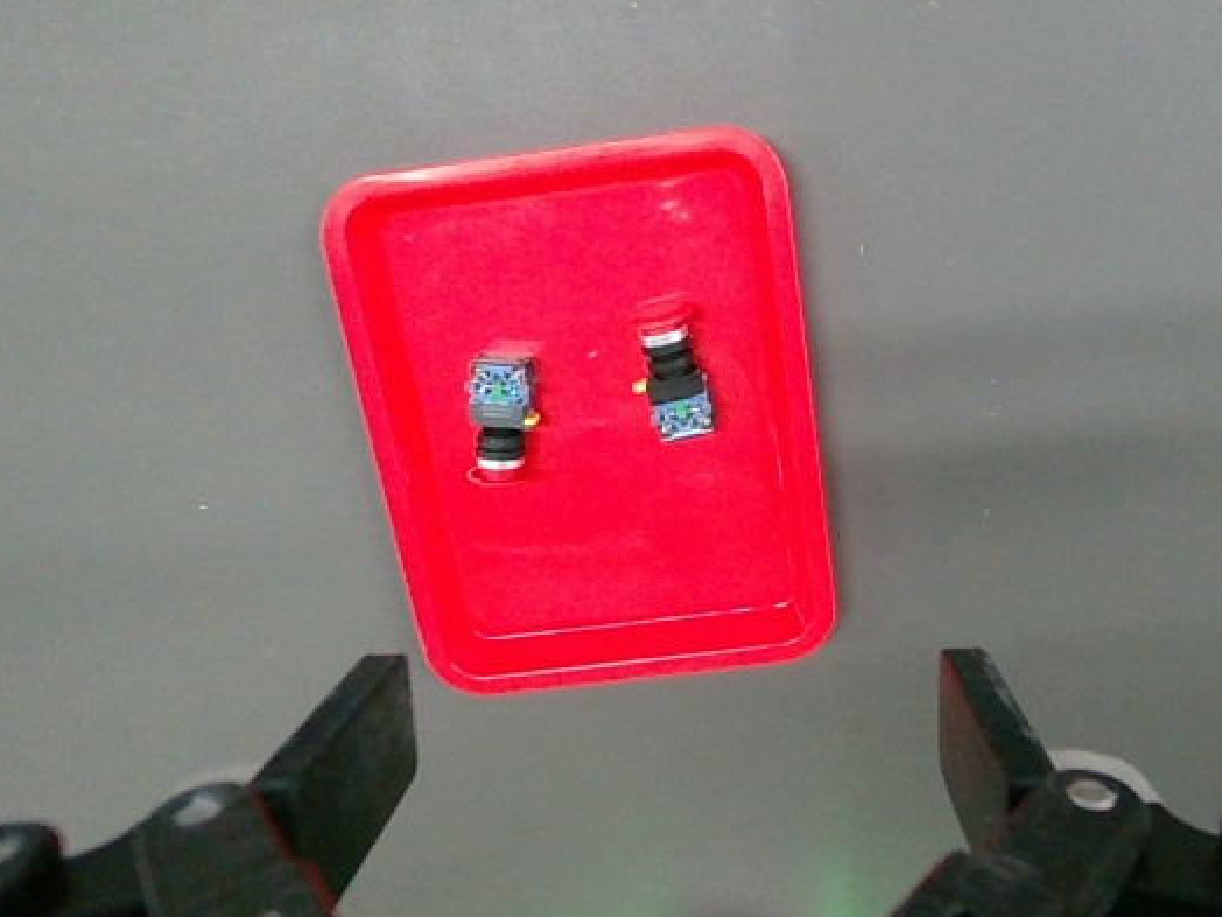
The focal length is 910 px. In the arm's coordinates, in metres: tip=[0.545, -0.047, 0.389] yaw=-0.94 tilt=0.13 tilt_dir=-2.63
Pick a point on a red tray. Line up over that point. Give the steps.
Red tray: at (591, 547)
Spot straight below the gripper: (729, 328)
Gap right in the image ≈ -0.094 m
Gap up in the image ≈ -0.143 m
Image right, in the arm's axes = (cos(yaw), sin(yaw)) = (cos(-0.94), sin(-0.94)) = (0.590, -0.808)
Image up, in the arm's axes = (-sin(yaw), cos(yaw)) = (0.808, 0.590)
Move = gap right × image right + gap up × image up = -0.094 × (0.590, -0.808) + (-0.143) × (0.808, 0.590) = (-0.171, -0.008) m
Target = tip + move = (0.545, -0.047) + (-0.171, -0.008) = (0.374, -0.055) m
Length of the move = √((-0.171)² + (-0.008)²) = 0.171 m
Already lined up (within 0.02 m)? 0.171 ≥ 0.02, so no
